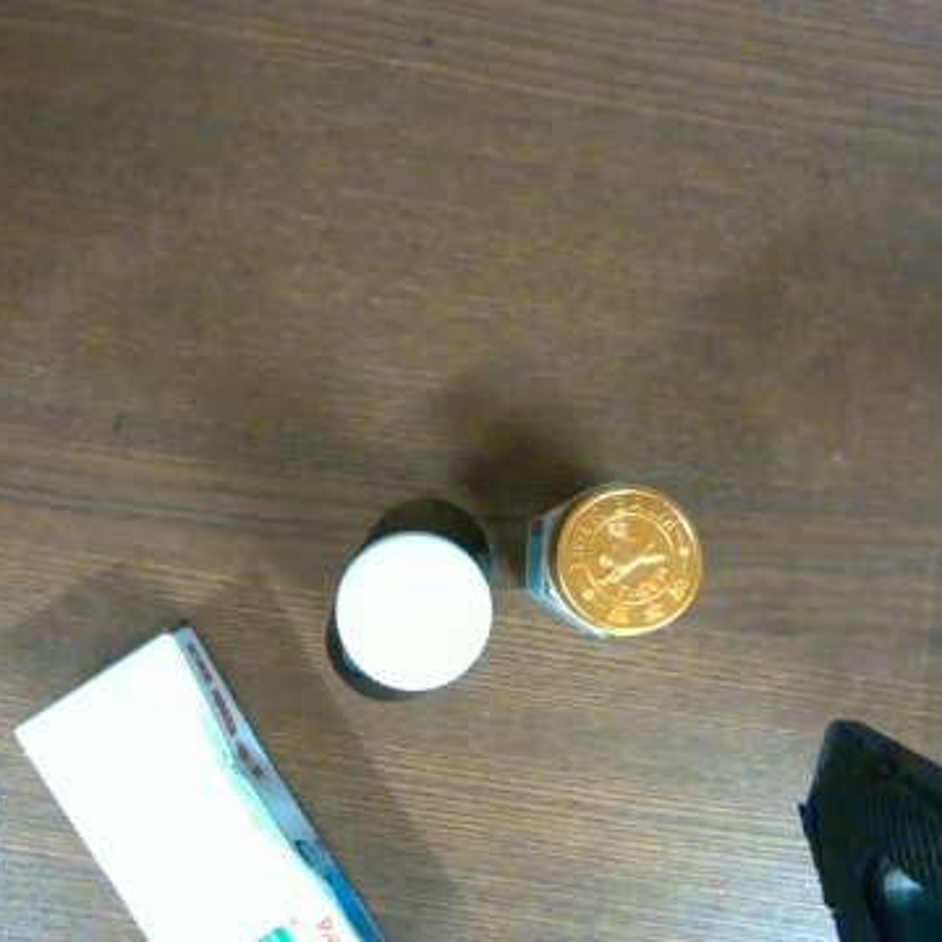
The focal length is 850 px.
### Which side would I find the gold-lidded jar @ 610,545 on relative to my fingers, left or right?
right

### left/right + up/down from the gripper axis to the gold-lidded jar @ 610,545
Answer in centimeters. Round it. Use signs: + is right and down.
(5, 4)

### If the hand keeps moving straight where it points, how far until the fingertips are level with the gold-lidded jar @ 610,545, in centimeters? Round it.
12

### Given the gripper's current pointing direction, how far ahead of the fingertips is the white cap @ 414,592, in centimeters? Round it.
7

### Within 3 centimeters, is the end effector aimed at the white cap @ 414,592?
yes

